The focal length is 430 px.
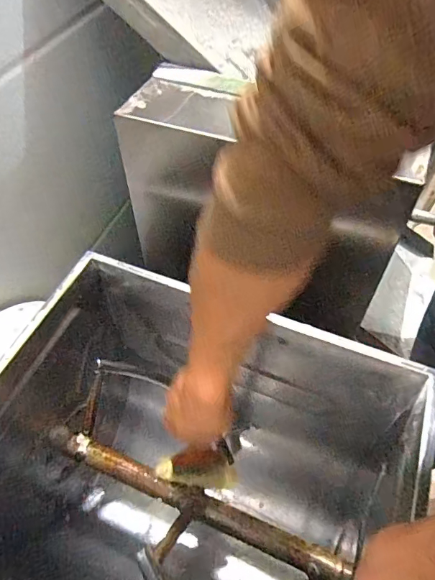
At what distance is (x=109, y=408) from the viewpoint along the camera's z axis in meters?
0.656

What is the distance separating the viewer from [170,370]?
1.991 ft

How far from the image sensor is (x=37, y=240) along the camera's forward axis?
58.7 centimetres

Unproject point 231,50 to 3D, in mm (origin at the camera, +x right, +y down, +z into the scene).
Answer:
(18, -308, 569)

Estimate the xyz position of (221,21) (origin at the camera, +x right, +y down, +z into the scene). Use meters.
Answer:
(0.004, -0.350, 0.579)

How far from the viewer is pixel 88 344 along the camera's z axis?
57.5 centimetres

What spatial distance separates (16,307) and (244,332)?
34.9 cm

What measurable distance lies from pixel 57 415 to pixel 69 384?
4.3cm

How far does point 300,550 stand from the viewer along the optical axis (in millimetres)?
494

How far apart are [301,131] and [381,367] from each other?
27.6cm

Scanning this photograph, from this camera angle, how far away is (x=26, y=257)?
0.578 m

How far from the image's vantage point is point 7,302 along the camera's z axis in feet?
1.845

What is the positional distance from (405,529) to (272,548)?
0.252m

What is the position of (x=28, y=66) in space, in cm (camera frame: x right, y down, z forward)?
(-21.2, -24.7, 48.7)

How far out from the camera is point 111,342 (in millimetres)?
586

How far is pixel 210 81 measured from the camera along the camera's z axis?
1.543 feet
